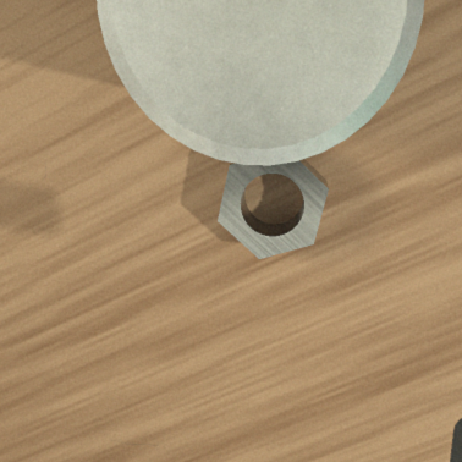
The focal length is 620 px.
tool-frame move to the can: right by 0.9 centimetres, up by 7.4 centimetres, forward by 1.8 centimetres
lateral gap from the gripper to the nut: right by 0.9 centimetres
Up/down to aim the fingers at the spot at pixel column 260, row 110 (camera frame): up
Up or down in image to aim the fingers at the nut: up
Image up/down needed from the gripper's centerline for the spot at pixel column 77, row 32: up
